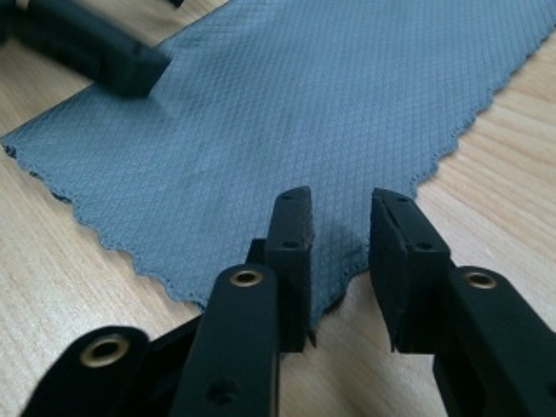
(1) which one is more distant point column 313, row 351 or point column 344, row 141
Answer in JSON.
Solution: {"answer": "point column 344, row 141"}
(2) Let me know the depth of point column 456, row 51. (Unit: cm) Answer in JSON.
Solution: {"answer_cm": 15.1}
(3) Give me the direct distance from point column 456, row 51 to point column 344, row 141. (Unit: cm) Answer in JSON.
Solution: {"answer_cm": 6.8}
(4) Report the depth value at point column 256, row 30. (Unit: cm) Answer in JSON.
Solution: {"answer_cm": 16.5}
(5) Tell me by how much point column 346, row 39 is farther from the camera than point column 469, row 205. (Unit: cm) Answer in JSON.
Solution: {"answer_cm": 4.2}
